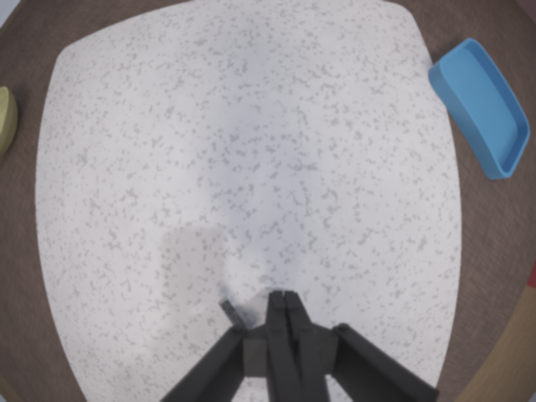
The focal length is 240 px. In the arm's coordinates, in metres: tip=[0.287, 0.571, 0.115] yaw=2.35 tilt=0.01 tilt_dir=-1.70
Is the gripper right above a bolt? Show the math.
Bolt: at (234, 314)
Where the gripper would land: (281, 295)
Gap right in the picture ≈ -0.031 m
Gap up in the picture ≈ -0.010 m
Picture right, in the arm's axes = (cos(yaw), sin(yaw)) = (cos(2.35), sin(2.35)) = (-0.703, 0.711)
Picture up, in the arm's axes = (-sin(yaw), cos(yaw)) = (-0.711, -0.703)
Move = gap right × picture right + gap up × picture up = -0.031 × (-0.703, 0.711) + (-0.010) × (-0.711, -0.703) = (0.029, -0.015) m
Goal = tip + move = (0.287, 0.571) + (0.029, -0.015) = (0.316, 0.556) m
Length of the move = √(0.029² + (-0.015)²) = 0.033 m
Lined up (within 0.02 m)? 0.033 ≥ 0.02, so no
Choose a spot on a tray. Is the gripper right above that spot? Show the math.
Tray: at (483, 105)
Where the gripper would land: (281, 295)
Gap right in the picture ≈ 0.202 m
Gap up in the picture ≈ 0.160 m
Picture right, in the arm's axes = (cos(yaw), sin(yaw)) = (cos(2.35), sin(2.35)) = (-0.703, 0.711)
Picture up, in the arm's axes = (-sin(yaw), cos(yaw)) = (-0.711, -0.703)
Move = gap right × picture right + gap up × picture up = 0.202 × (-0.703, 0.711) + 0.160 × (-0.711, -0.703) = (-0.256, 0.031) m
Goal = tip + move = (0.287, 0.571) + (-0.256, 0.031) = (0.031, 0.602) m
Length of the move = √((-0.256)² + 0.031²) = 0.258 m
Lined up (within 0.02 m)? 0.258 ≥ 0.02, so no
